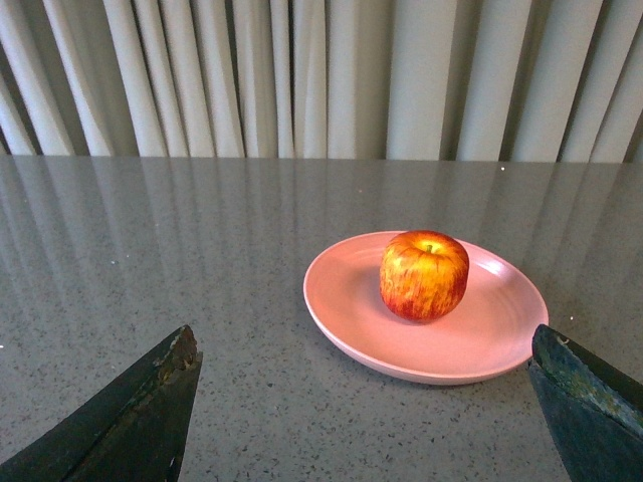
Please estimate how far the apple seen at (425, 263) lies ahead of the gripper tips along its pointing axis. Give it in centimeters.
roughly 17cm
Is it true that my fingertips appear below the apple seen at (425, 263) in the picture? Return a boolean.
true
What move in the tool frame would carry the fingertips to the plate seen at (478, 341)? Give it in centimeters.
right 11cm, down 15cm, forward 15cm
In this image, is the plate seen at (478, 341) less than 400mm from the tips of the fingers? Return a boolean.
true
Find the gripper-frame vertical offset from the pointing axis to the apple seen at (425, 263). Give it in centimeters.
down 9cm
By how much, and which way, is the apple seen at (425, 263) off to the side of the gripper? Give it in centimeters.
right 7cm
